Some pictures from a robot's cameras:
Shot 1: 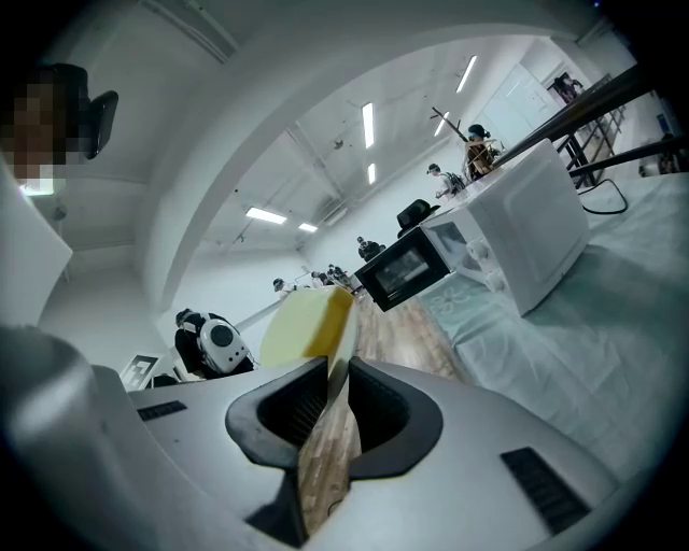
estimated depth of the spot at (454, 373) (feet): 3.0
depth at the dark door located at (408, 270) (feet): 2.2
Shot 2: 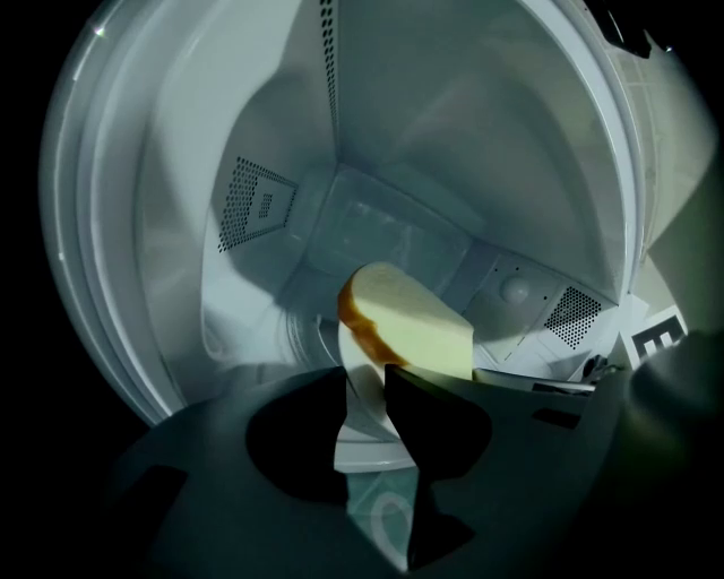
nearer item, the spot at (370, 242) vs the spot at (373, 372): spot at (373, 372)
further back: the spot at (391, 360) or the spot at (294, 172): spot at (294, 172)
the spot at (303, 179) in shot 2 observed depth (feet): 0.6
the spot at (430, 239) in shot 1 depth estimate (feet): 1.9
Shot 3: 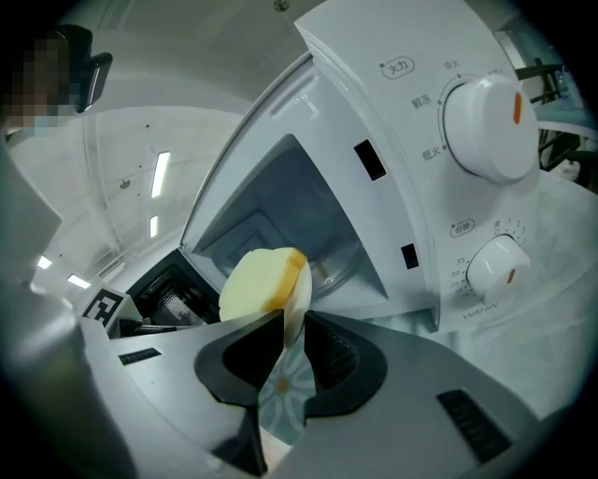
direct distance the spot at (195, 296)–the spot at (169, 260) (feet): 0.3
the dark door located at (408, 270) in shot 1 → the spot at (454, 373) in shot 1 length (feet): 3.0
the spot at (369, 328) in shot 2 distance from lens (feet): 0.4
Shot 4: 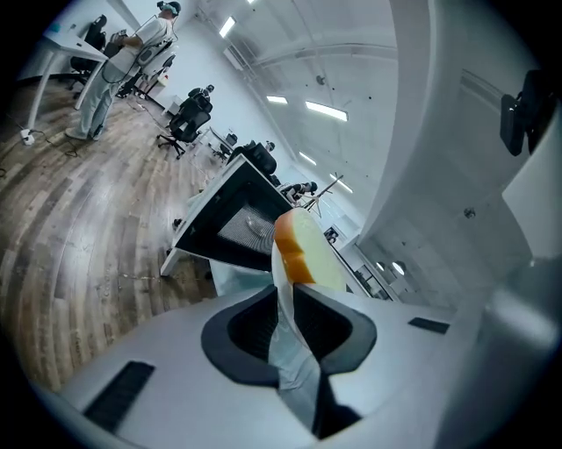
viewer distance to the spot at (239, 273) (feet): 1.3
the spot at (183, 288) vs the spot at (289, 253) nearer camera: spot at (289, 253)
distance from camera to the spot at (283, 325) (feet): 1.1
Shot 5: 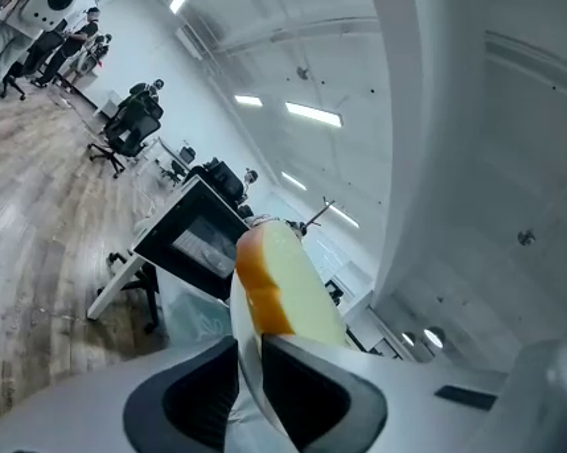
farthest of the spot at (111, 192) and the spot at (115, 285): spot at (111, 192)
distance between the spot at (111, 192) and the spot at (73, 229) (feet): 3.5
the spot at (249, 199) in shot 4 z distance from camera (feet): 0.9
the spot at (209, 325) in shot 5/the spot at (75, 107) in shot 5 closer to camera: spot at (209, 325) in shot 5
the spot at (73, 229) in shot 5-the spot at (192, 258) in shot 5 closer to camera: spot at (192, 258) in shot 5
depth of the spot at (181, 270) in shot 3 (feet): 0.8
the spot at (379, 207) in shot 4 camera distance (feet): 7.1
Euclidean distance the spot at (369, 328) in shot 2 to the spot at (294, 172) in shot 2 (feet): 0.5
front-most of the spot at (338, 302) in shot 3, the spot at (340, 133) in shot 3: spot at (340, 133) in shot 3
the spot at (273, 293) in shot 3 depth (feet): 0.4
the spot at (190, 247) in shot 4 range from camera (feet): 0.9
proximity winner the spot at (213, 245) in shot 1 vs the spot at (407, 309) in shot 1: spot at (407, 309) in shot 1
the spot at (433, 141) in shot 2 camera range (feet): 0.4
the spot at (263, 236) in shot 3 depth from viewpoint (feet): 1.5
